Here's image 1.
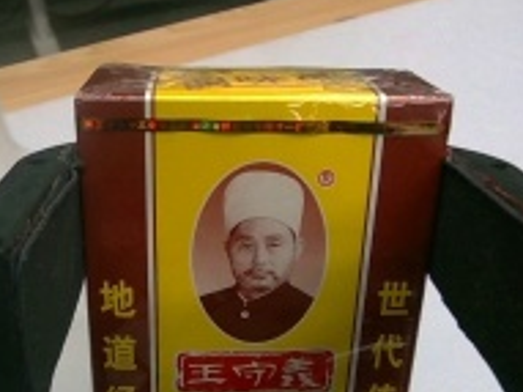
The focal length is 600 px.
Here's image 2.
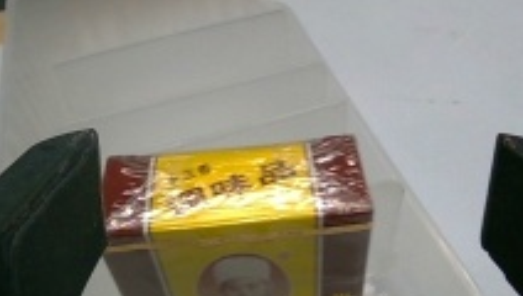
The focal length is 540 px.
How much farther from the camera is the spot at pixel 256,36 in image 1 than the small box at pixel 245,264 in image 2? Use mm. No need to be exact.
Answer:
348 mm.
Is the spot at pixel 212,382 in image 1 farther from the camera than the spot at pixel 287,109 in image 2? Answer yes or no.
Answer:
No.
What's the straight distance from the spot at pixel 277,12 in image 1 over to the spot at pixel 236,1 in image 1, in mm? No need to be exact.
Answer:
1402 mm.
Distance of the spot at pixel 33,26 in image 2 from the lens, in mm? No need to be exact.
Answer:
263 mm.
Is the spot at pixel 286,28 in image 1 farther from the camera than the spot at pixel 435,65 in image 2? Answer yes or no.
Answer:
Yes.
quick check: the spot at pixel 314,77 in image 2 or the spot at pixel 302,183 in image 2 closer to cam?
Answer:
The spot at pixel 302,183 in image 2.
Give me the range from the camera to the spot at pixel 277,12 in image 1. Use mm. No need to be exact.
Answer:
501 mm.
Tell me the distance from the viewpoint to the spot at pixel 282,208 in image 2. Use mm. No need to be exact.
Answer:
114 mm.
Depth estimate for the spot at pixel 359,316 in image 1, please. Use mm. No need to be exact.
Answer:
100 mm.
